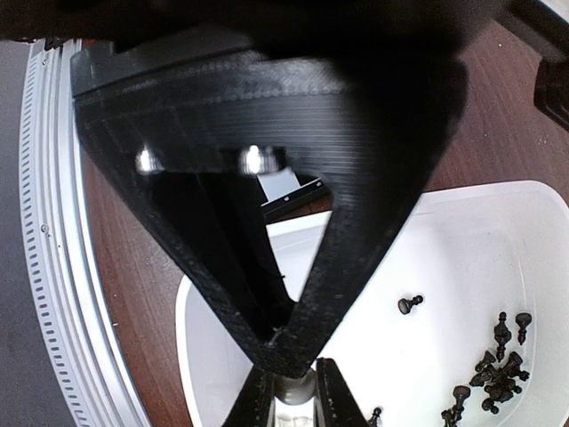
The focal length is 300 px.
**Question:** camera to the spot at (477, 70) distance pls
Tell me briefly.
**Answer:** I'd say 29.4 cm.

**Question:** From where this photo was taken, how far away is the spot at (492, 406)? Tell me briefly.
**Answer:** I'd estimate 22.7 cm.

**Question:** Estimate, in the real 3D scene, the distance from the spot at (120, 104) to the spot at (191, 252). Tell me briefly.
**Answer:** About 3.3 cm.

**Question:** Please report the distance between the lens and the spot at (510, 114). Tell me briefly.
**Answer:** 28.4 cm from the camera.

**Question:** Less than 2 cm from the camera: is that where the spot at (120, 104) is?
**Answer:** No

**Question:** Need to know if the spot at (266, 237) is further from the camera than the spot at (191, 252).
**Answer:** Yes

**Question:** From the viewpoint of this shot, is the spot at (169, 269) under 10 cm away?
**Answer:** No

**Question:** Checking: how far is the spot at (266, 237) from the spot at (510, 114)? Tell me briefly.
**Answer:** That's roughly 36.2 cm.

